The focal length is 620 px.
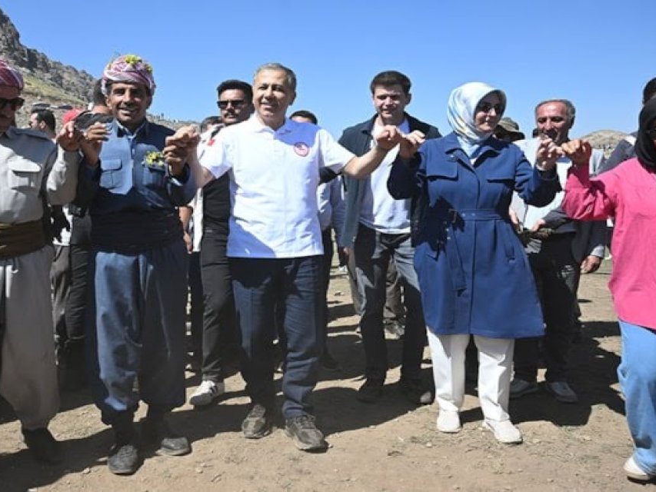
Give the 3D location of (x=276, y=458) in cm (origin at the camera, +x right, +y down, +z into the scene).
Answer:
(-30, 123, 357)

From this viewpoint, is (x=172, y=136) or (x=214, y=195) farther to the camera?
(x=214, y=195)

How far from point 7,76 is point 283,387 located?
2.35m

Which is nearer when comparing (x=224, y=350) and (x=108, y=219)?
(x=108, y=219)

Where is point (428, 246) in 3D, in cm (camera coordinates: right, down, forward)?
(63, 0, 402)

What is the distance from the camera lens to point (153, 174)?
332 cm

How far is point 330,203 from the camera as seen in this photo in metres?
5.44

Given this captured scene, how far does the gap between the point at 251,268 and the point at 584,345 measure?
397cm

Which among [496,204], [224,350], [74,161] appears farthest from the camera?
[224,350]

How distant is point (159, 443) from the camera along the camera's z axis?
3.64m

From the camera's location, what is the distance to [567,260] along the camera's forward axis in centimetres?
474

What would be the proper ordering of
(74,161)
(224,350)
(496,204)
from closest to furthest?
1. (74,161)
2. (496,204)
3. (224,350)

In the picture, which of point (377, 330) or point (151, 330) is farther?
point (377, 330)

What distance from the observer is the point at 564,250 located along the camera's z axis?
474 centimetres

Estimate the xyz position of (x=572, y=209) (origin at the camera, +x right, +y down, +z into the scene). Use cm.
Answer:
(130, -20, 345)

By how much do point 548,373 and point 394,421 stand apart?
1347 mm

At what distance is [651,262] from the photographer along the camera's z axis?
3.24 metres

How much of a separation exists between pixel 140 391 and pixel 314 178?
164cm

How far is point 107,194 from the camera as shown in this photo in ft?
10.8

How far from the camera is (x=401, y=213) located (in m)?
4.58

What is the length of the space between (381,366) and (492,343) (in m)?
0.99

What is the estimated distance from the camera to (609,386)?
504 cm

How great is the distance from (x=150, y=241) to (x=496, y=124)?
223cm
